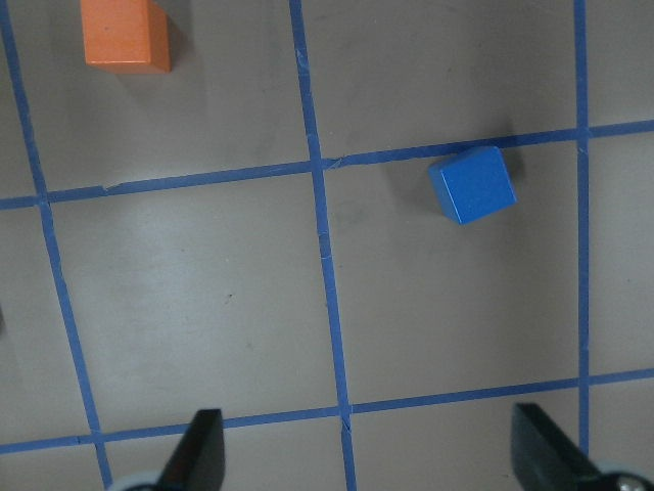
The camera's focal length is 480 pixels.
Sideways adjustment for the blue block? No need to be exact.
4 inches right
The blue block: does the gripper go up or down in its camera picture to point straight at it?
up
Tell me how much farther the gripper must advance to line up with the blue block. No need to be exact.
around 9 inches
